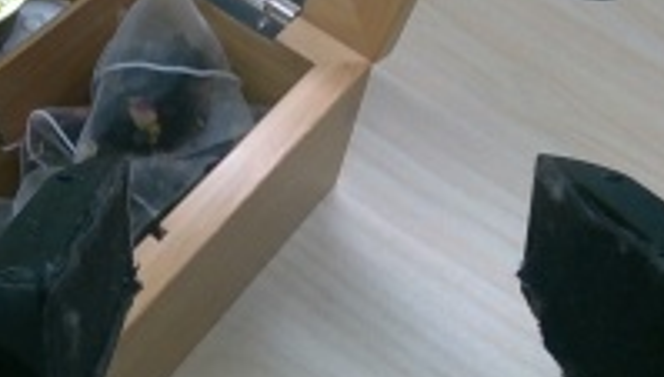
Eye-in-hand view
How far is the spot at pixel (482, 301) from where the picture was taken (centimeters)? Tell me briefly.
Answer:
About 26.3 centimetres.
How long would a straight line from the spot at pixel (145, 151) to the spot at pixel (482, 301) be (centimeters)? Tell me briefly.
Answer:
Looks like 13.1 centimetres.
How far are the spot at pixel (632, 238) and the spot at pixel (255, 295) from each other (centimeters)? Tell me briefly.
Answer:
Just about 18.4 centimetres.
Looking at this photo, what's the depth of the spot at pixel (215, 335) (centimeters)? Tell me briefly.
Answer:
24.3 centimetres, roughly.
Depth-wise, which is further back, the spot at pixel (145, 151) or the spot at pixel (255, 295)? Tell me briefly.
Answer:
That's the spot at pixel (255, 295).
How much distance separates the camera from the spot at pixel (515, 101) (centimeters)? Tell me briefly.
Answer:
30.9 centimetres or so.
